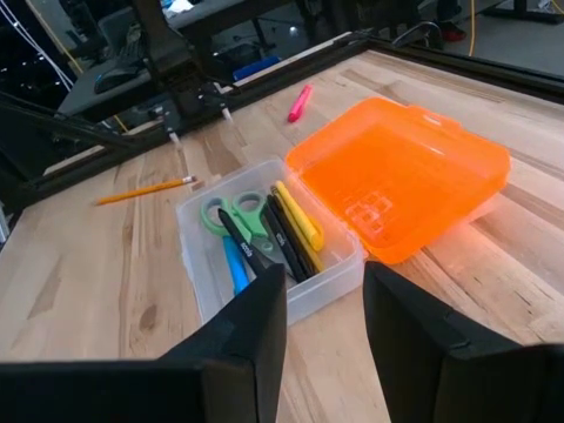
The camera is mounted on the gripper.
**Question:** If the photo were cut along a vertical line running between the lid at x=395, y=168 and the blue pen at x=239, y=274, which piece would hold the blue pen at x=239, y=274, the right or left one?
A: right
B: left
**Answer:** B

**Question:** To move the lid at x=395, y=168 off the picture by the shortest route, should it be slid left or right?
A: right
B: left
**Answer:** A

